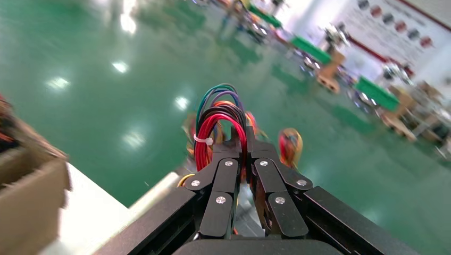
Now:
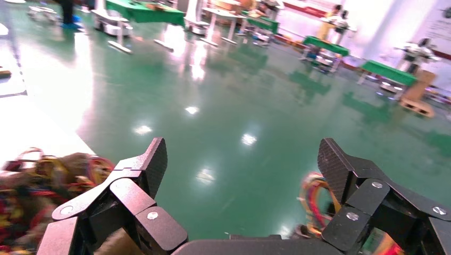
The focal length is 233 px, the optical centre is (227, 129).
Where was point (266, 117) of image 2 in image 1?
[198, 80]
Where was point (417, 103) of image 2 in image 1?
[329, 80]
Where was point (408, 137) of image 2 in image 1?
[318, 108]
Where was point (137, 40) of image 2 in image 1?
out of view
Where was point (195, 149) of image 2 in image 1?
[121, 105]
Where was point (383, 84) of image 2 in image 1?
[306, 60]
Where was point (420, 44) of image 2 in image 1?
[338, 28]
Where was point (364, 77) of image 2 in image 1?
[292, 51]
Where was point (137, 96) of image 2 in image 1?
[49, 42]
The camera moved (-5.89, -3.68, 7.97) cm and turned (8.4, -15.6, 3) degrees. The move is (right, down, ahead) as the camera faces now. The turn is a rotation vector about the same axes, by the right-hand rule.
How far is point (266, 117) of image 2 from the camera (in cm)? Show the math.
Same point in image 1: (198, 80)
Lens distortion: small
Corrected for the turn = (198, 80) rotated by (-8.4, 15.6, -3) degrees = (260, 115)
Shift in x = 260 - 266 = -6 px, too small to triangulate
Estimated depth ~ 261.5 cm
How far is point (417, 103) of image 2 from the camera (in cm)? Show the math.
Same point in image 1: (329, 80)
Lens distortion: small
Corrected for the turn = (329, 80) rotated by (-8.4, 15.6, -3) degrees = (411, 102)
Shift in x = 411 - 417 = -6 px, too small to triangulate
Estimated depth ~ 405.8 cm
